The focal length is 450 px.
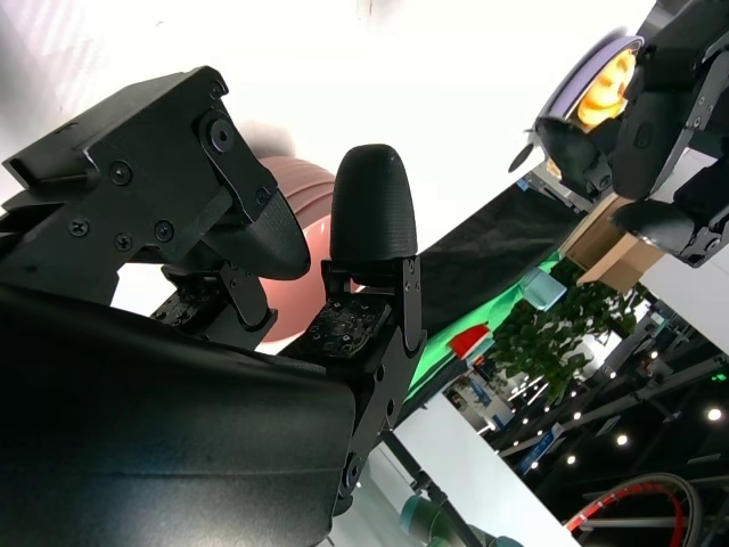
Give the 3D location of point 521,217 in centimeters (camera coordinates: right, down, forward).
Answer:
(37.4, -14.4, 109.4)

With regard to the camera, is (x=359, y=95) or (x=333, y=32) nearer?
(x=333, y=32)

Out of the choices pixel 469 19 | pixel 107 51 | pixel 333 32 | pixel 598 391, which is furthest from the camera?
pixel 598 391

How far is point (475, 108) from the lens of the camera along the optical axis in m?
0.486

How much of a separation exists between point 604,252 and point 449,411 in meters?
1.033

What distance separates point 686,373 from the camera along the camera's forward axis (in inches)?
198.16

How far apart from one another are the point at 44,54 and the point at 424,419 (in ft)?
6.793

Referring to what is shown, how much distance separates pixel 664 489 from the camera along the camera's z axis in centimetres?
446.1

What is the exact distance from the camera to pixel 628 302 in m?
4.102

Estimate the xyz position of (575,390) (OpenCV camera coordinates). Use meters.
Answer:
(2.577, 1.414, 5.530)

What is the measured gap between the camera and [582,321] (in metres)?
4.047

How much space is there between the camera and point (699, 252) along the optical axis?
8.68 inches

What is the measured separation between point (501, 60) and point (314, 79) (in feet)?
0.818

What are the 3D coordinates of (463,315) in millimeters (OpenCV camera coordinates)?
(204, 83, 966)

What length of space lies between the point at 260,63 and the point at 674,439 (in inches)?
241.86

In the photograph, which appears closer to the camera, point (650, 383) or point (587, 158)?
point (587, 158)

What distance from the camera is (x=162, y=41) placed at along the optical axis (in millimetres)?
200

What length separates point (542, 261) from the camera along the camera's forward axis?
1.124 meters

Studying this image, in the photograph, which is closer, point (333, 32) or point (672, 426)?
point (333, 32)

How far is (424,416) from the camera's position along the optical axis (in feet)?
6.793

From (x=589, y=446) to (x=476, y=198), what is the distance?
5.822m

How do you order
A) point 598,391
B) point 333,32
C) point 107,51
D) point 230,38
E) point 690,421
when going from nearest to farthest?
point 107,51 < point 230,38 < point 333,32 < point 690,421 < point 598,391

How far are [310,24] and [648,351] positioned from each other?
6147 millimetres
